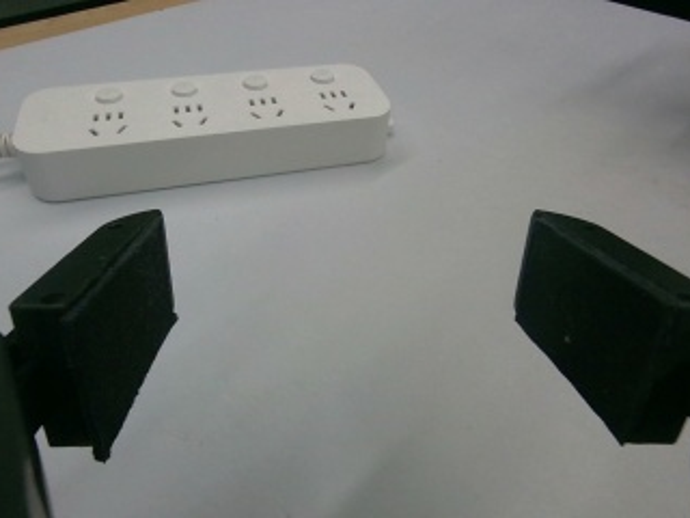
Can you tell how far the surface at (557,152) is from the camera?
Roughly 31.1 cm.
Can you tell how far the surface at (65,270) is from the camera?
Roughly 7.6 cm.
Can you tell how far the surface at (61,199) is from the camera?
Roughly 23.8 cm.
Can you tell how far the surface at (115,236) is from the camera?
Roughly 9.0 cm.
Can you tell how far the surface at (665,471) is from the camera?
Roughly 17.1 cm.
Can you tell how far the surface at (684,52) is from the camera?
Roughly 44.1 cm.
